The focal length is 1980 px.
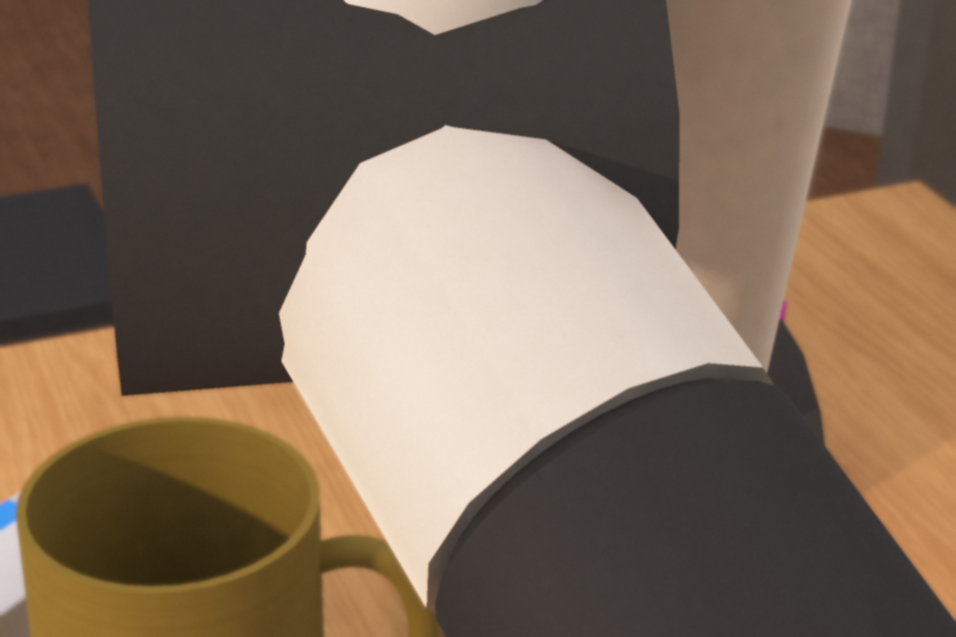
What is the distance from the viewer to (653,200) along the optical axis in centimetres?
26.9

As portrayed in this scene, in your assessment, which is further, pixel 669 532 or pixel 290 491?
pixel 290 491

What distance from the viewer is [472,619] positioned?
9.51 inches

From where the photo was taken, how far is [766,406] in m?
0.244

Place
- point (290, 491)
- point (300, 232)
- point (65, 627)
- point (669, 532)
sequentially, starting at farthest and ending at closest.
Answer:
point (290, 491) → point (65, 627) → point (300, 232) → point (669, 532)

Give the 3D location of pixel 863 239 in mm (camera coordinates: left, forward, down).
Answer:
(-193, 992, -40)

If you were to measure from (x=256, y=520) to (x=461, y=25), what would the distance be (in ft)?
1.328

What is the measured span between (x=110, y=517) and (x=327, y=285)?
0.403 m

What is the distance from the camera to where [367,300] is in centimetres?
25.5

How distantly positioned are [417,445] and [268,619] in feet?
1.136

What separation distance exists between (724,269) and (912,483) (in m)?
0.441

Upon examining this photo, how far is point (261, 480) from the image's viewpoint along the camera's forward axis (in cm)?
63.8

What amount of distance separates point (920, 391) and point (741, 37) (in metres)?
0.542

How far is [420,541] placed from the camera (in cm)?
24.8

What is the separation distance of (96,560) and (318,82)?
1.366 feet

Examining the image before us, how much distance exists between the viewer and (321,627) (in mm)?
618

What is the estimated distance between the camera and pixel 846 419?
0.849 metres

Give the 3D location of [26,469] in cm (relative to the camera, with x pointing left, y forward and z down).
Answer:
(18.4, 80.6, 6.1)

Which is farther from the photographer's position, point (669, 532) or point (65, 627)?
point (65, 627)

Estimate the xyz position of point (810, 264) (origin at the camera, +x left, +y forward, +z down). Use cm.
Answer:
(-16.2, 96.9, -2.7)

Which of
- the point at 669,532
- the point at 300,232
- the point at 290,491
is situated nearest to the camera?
the point at 669,532

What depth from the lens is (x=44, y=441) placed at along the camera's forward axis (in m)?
0.824
